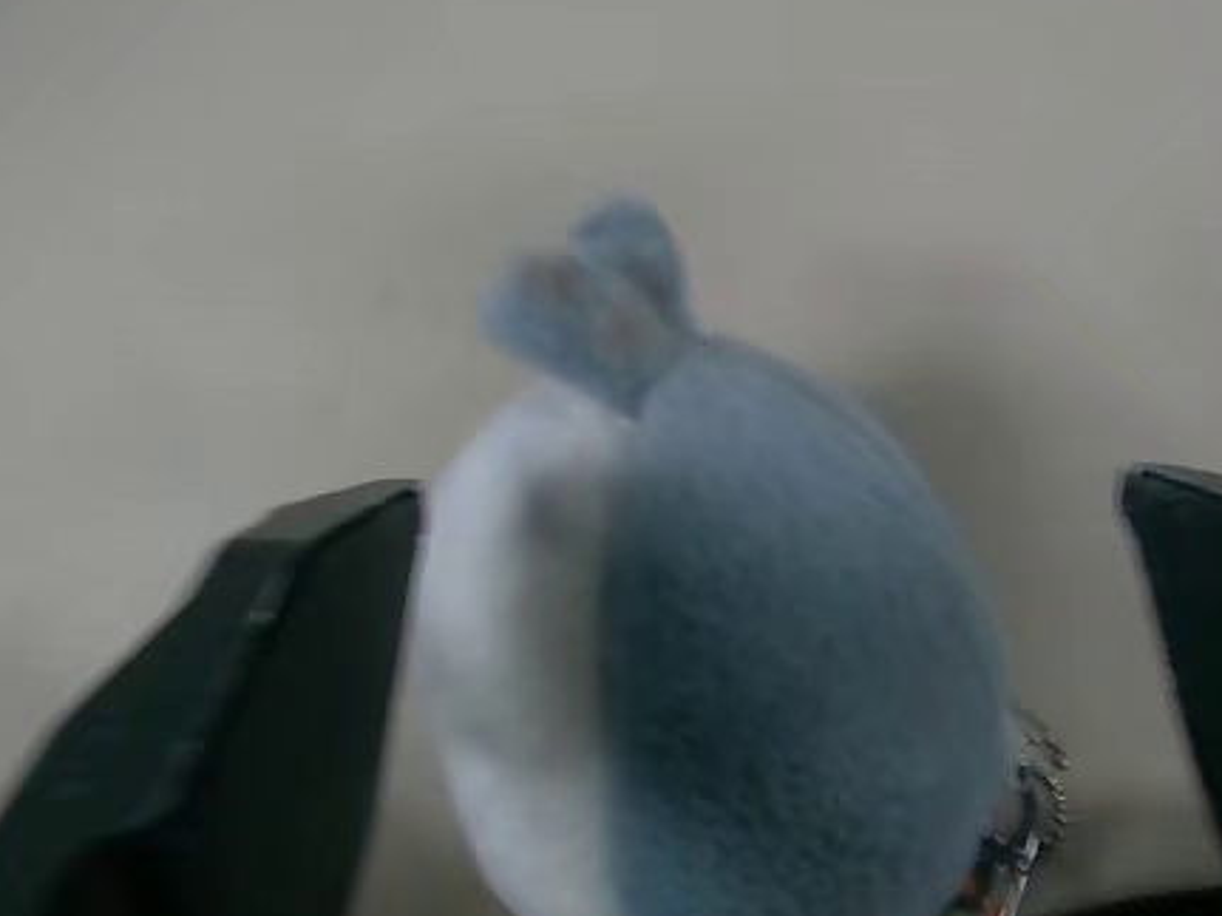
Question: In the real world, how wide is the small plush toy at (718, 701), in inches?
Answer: 2.6 in

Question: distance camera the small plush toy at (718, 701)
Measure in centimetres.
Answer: 9.9 cm

